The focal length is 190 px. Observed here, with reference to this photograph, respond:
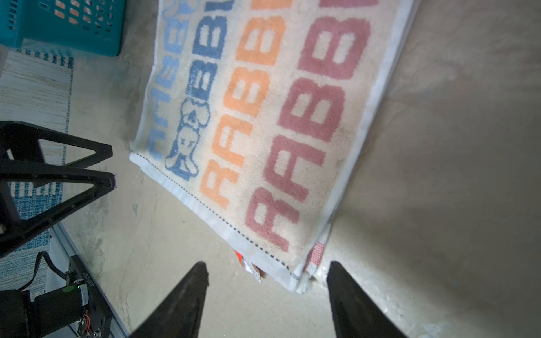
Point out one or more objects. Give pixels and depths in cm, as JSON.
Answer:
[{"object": "towel", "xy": [264, 131], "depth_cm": 15.9}]

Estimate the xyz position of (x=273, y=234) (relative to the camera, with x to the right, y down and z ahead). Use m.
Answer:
(0.005, 0.052, 0.156)

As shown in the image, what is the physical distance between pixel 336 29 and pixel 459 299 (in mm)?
164

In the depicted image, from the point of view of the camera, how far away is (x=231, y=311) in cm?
18.0

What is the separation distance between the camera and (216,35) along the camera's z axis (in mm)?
185

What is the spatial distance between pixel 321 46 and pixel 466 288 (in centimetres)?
15.7

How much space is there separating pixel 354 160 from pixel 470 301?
87mm

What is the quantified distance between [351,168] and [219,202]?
0.123 m

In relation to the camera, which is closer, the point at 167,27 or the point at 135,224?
the point at 167,27

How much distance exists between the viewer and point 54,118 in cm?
49.9

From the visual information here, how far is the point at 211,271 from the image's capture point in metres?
0.196

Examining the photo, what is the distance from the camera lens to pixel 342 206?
129mm

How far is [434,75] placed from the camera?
105 millimetres

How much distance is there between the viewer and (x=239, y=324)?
17.5 cm

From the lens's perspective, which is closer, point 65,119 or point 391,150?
point 391,150

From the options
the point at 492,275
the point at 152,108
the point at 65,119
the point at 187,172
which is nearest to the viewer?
the point at 492,275

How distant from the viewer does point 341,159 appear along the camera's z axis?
129mm

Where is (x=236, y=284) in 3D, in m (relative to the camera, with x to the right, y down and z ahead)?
(-0.029, 0.103, 0.178)
